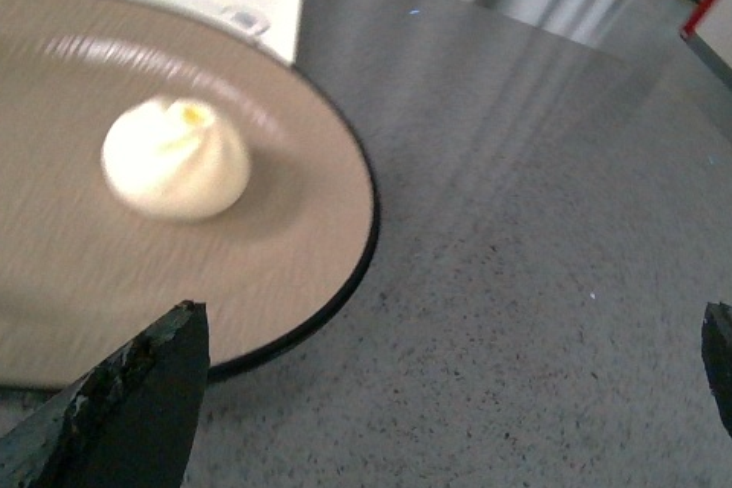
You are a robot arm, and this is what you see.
Is the plate near [35, 272] sitting left or right of the fingertips?
Left

Distance of the plate near [35, 272] from the lens, in centimeters? A rough figure will do.
About 21cm

